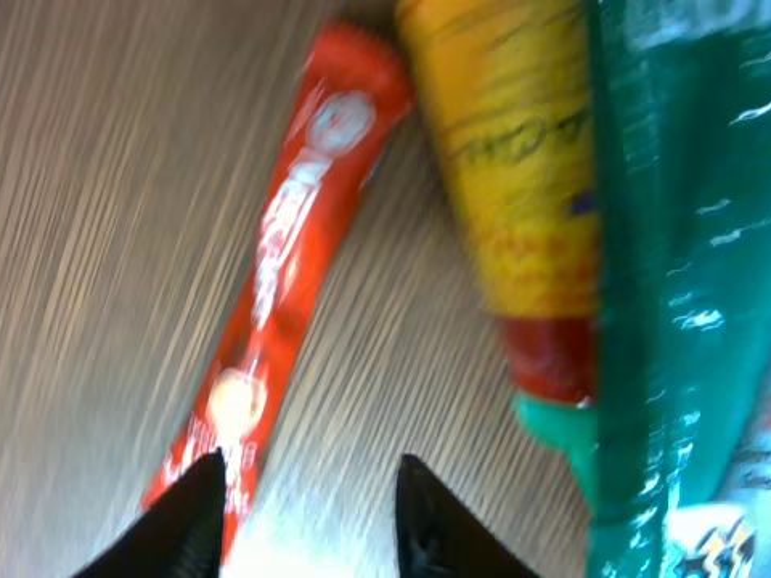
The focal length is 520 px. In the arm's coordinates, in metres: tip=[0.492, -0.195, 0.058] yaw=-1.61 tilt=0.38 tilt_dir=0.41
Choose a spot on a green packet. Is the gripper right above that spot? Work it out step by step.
Green packet: pixel (709, 65)
Going straight down, the gripper lands at: (347, 383)
Error right in the image ≈ 0.066 m
Error up in the image ≈ 0.074 m
Image right, in the arm's axes = (cos(yaw), sin(yaw)) = (cos(-1.61), sin(-1.61)) = (-0.039, -0.999)
Image up, in the arm's axes = (-sin(yaw), cos(yaw)) = (0.999, -0.039)
Move = error right * image right + error up * image up = 0.066 * (-0.039, -0.999) + 0.074 * (0.999, -0.039) = (0.071, -0.069) m
Goal = tip + move = (0.492, -0.195) + (0.071, -0.069) = (0.563, -0.264) m
Length of the move = sqrt(0.071^2 + (-0.069)^2) = 0.099 m
Lined up (within 0.02 m)? 0.099 >= 0.02, so no
